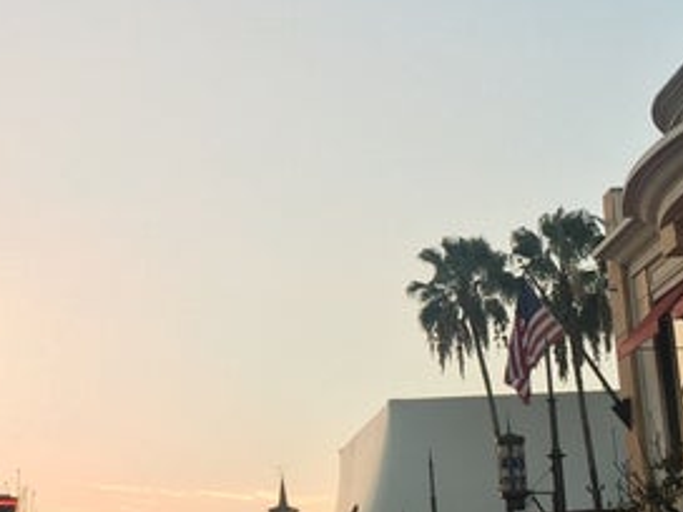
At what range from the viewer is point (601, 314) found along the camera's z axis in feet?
173

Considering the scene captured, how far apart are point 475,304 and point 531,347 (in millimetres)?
31210

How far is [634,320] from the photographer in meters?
28.8

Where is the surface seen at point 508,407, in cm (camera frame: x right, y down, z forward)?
(866, 796, 7761)

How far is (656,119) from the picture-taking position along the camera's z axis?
28654mm

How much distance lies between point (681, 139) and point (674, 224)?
2381mm

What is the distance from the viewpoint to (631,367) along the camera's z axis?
28949mm

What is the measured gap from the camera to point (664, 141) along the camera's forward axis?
23.2 m

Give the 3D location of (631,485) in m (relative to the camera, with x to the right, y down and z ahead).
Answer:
(4.90, 3.91, 25.42)

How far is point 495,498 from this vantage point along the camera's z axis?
77425 mm

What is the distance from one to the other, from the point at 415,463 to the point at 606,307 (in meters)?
29.8

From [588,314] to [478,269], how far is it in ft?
28.4

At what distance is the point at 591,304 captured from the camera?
5298 centimetres

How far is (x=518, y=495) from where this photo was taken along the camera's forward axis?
111 feet

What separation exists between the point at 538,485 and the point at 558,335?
5026 centimetres

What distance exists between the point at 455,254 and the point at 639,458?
1275 inches

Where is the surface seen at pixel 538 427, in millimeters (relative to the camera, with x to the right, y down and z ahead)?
(10254, 9033, 77948)

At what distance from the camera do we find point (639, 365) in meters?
28.8
